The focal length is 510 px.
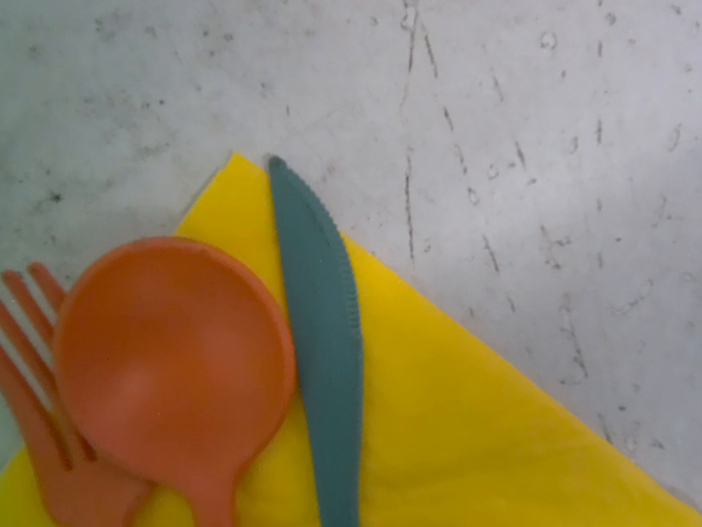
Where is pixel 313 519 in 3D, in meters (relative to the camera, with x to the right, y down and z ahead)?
(-0.007, 0.048, 0.100)

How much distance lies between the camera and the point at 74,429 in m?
0.10

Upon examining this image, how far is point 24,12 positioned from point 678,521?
0.17 metres

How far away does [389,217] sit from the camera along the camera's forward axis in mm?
108

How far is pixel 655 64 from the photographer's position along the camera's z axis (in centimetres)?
11.0

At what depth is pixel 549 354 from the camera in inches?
4.09

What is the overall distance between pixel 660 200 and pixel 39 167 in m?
0.13

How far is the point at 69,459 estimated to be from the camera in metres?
0.10

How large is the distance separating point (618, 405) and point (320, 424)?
0.202 ft

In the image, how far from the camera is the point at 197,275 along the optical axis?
94 millimetres

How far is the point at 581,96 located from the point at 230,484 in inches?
4.05

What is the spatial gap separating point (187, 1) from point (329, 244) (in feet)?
0.19

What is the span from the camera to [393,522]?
9.9 centimetres

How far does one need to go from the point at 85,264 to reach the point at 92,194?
0.045 feet

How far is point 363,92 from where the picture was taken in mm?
111

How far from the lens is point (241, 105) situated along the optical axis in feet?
0.36

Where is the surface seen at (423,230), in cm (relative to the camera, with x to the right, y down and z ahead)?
(1.5, -0.6, 10.7)

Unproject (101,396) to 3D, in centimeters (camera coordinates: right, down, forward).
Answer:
(-4.5, 2.3, 9.3)
